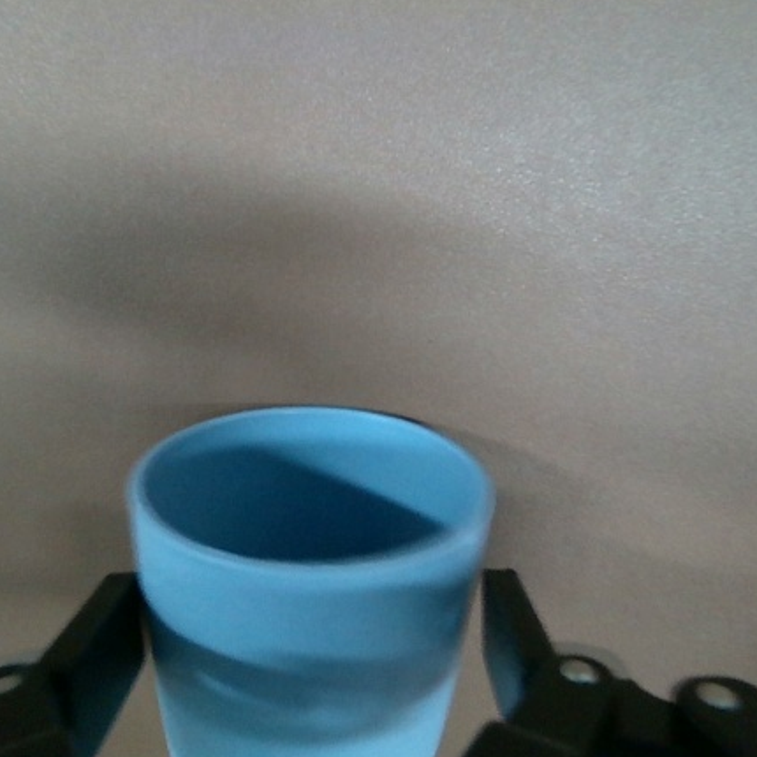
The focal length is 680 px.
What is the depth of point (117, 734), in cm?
21.3
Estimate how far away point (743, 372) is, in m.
0.178
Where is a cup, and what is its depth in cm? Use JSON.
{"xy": [310, 537], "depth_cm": 18.8}
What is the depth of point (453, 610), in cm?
13.8
